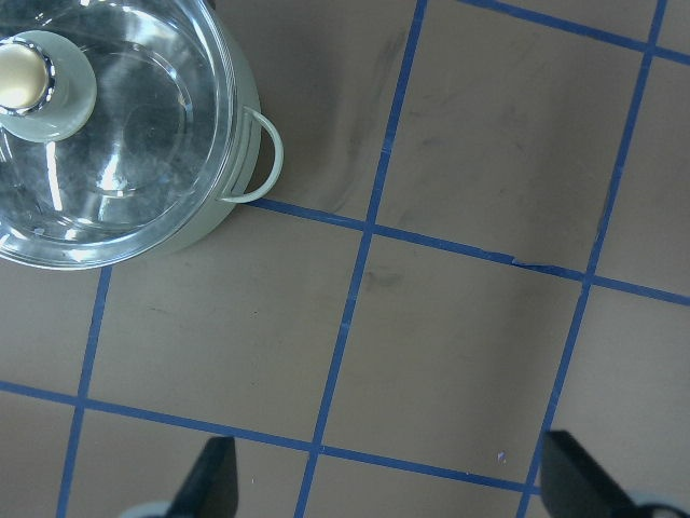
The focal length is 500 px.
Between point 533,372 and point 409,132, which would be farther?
point 533,372

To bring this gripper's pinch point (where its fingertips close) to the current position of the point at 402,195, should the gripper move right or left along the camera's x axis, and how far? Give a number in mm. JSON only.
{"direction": "right", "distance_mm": 41}

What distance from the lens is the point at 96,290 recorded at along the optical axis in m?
0.494

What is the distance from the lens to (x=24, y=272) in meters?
0.488

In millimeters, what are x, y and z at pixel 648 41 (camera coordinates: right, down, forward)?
(298, -215, 497)

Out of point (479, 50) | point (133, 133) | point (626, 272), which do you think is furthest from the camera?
point (626, 272)

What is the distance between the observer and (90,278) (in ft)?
1.616

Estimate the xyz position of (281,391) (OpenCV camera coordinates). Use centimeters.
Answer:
(-7.2, 14.0, 51.7)

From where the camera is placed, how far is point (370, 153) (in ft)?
1.622

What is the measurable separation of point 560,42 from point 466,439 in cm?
41.9

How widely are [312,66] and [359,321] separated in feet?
0.841

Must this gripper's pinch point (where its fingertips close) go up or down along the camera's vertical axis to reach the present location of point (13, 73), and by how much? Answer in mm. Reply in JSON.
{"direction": "up", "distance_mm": 165}

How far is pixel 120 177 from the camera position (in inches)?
15.63

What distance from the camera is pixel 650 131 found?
508mm

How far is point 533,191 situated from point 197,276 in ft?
1.148

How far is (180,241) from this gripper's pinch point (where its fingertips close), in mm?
290

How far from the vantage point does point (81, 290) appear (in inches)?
19.42

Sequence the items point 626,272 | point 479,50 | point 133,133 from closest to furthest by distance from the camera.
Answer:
1. point 133,133
2. point 479,50
3. point 626,272

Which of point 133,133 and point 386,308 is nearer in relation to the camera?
point 133,133

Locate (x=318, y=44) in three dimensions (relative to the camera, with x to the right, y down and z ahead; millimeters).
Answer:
(-32, -203, 479)

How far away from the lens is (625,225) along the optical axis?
0.517m

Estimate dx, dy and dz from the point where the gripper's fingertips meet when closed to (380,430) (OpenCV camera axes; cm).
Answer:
(1.9, 12.4, 36.7)

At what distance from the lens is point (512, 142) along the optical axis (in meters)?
0.501

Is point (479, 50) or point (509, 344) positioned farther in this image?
point (509, 344)

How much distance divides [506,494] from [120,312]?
0.452 m

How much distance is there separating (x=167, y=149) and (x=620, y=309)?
0.473 metres

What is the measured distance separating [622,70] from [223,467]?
537mm
